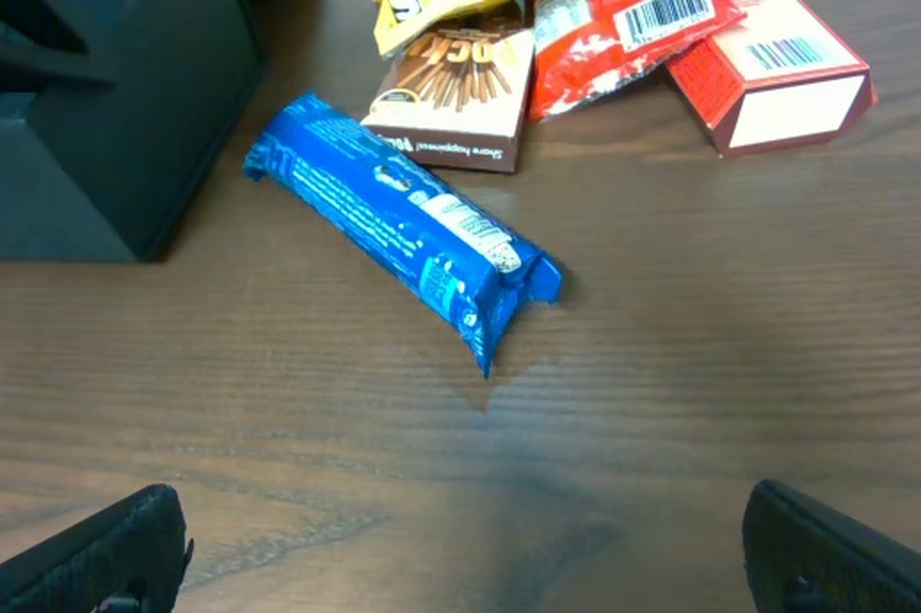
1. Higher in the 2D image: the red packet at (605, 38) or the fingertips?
The red packet at (605, 38) is higher in the 2D image.
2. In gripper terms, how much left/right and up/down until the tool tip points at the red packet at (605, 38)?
The move is 0.074 m right and 0.079 m up.
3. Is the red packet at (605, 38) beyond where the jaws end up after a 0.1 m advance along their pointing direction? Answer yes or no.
yes
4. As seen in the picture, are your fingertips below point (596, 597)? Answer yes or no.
No.
